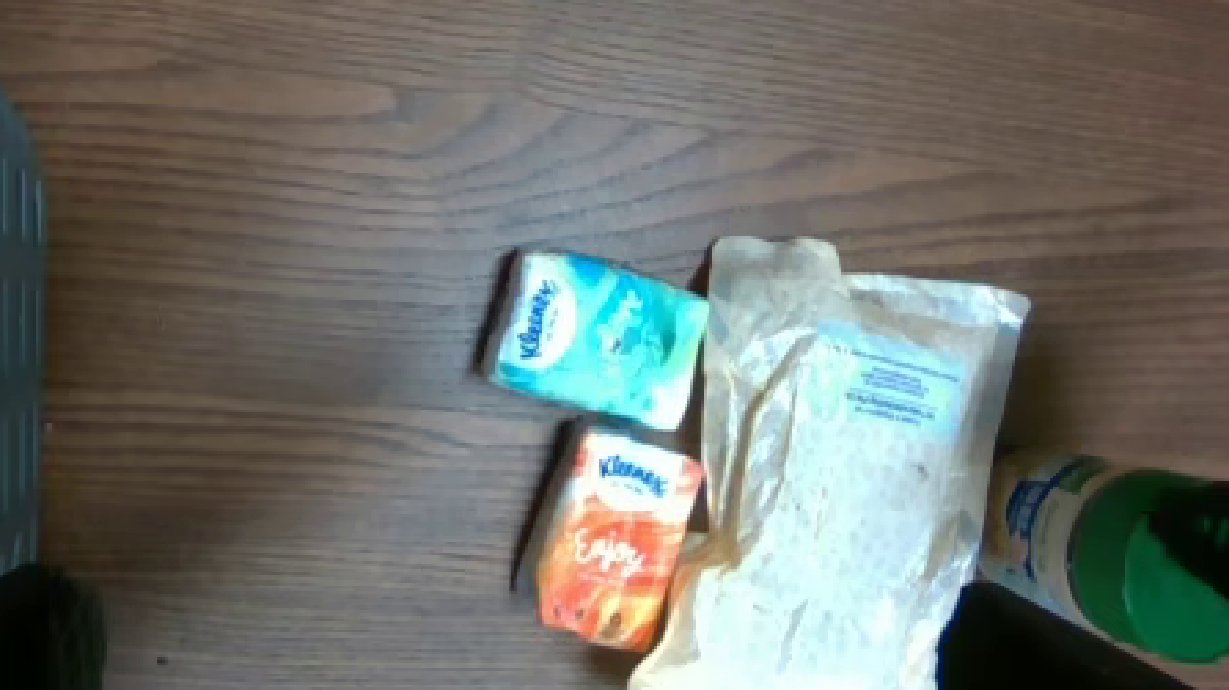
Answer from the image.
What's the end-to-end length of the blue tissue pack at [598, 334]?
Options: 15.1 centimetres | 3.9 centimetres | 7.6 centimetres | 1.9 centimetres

7.6 centimetres

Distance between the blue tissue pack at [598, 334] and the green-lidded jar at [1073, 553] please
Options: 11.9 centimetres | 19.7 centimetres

19.7 centimetres

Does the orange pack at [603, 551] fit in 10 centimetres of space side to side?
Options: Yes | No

Yes

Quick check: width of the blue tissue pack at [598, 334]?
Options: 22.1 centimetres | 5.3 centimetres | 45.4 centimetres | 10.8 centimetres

5.3 centimetres

